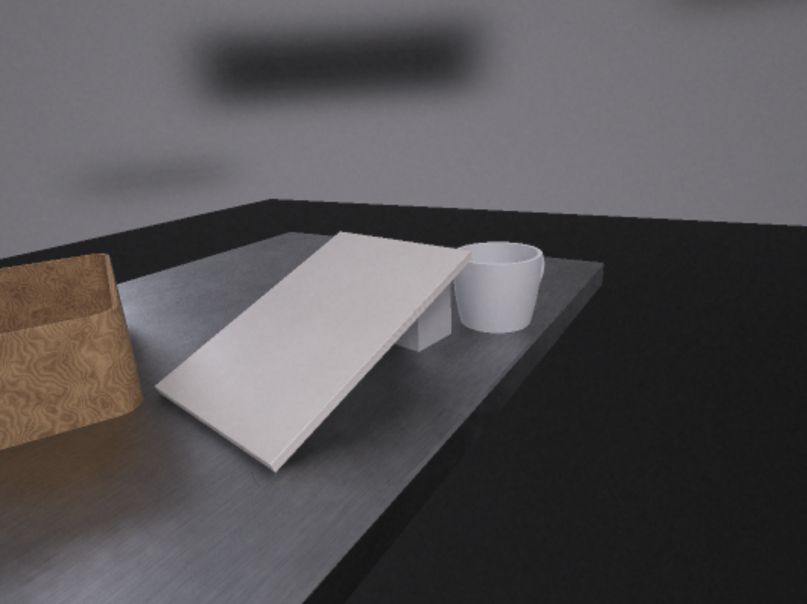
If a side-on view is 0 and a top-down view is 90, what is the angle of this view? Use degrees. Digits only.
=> 20
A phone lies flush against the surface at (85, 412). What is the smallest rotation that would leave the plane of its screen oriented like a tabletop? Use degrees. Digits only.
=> 90
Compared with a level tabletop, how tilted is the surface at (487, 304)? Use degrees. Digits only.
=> 83
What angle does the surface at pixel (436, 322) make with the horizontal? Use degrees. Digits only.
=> 90
